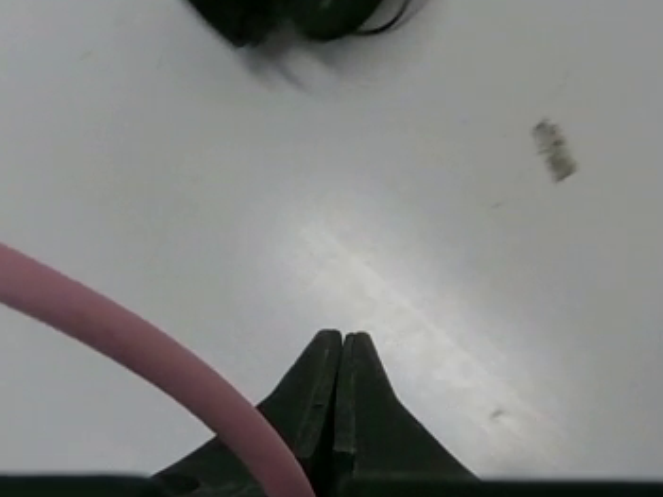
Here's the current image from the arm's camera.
Between the surface at [641, 205] and the surface at [301, 223], the distance is 6.2 in.
Along the camera's viewing axis, the surface at [301, 223] is 14.3 in out.
Between the surface at [250, 394] and the surface at [169, 159], the one that comes first in depth is the surface at [250, 394].
The distance from the surface at [169, 159] to the surface at [612, 358] is 9.6 in.
Seen from the camera, the surface at [159, 146] lies at a depth of 16.0 in.
The surface at [612, 358] appears at a camera distance of 11.7 in.
